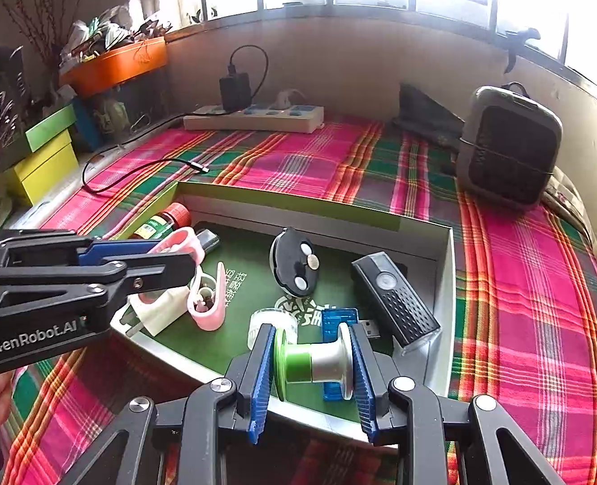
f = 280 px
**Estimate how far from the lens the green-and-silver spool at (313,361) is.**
approximately 0.103m

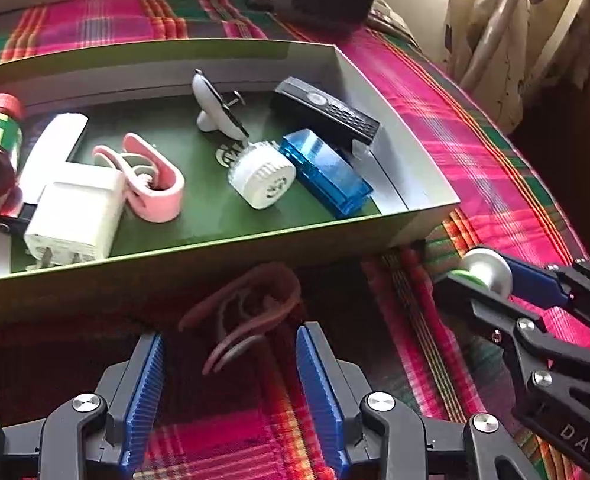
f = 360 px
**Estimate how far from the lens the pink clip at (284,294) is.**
approximately 0.138m

